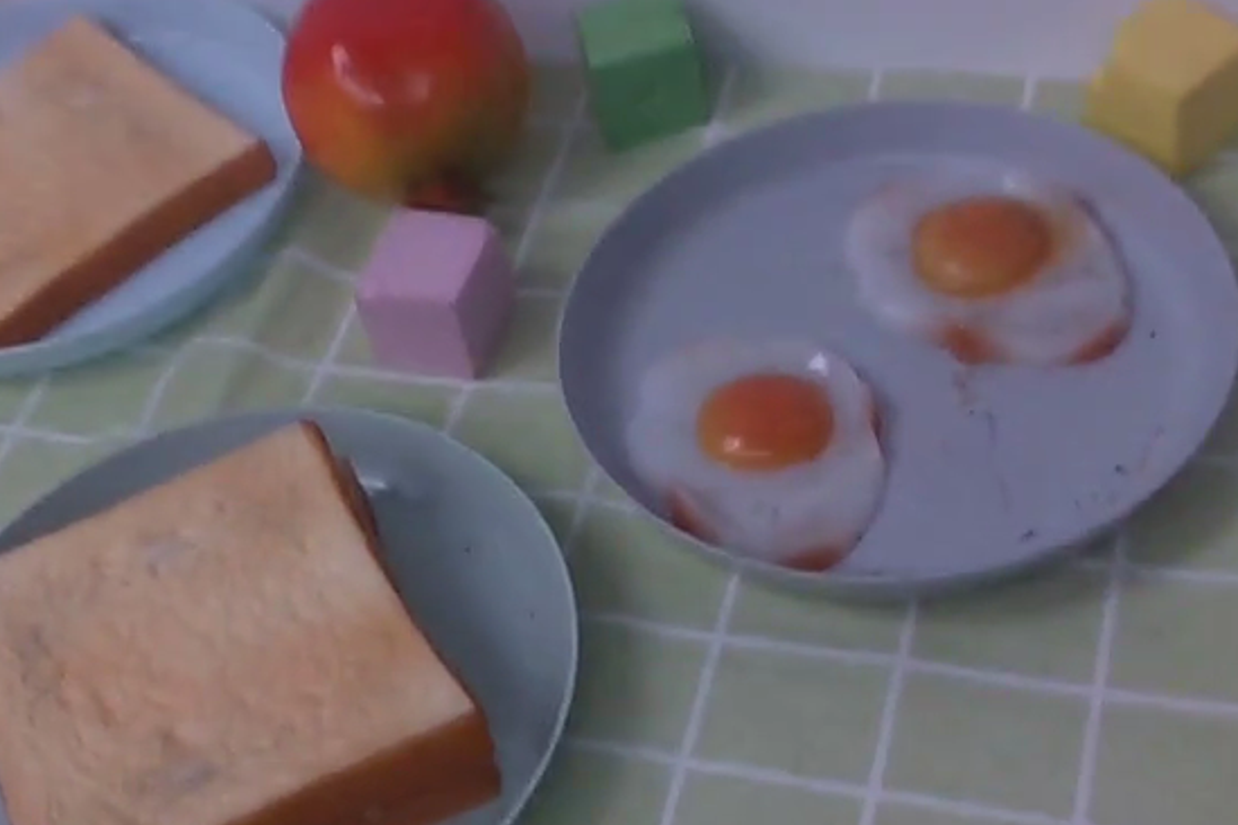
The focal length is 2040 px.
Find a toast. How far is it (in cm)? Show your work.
Location: (224, 715)
Edge pixels: (1, 786), (405, 605)
Size in pixels = √((405 − 1)² + (786 − 605)²) = 443 px
Physical size ≈ 11.0 cm
Distance = focal length × physical size ÷ size in pixels = 2040 × 11.0 ÷ 443 = 50.7 cm
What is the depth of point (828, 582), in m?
0.527
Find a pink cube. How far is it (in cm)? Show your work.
Location: (436, 276)
Edge pixels: (425, 372), (444, 213)
Size in pixels = √((444 − 425)² + (372 − 213)²) = 160 px
Physical size ≈ 4.8 cm
Distance = focal length × physical size ÷ size in pixels = 2040 × 4.8 ÷ 160 = 61.2 cm
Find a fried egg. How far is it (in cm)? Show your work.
Location: (756, 418)
Edge pixels: (634, 411), (885, 476)
Size in pixels = √((885 − 634)² + (476 − 411)²) = 259 px
Physical size ≈ 7.4 cm
Distance = focal length × physical size ÷ size in pixels = 2040 × 7.4 ÷ 259 = 58.3 cm
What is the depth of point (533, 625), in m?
0.547
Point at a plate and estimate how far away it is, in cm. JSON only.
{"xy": [1036, 451], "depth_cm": 55.1}
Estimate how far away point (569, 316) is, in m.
0.597
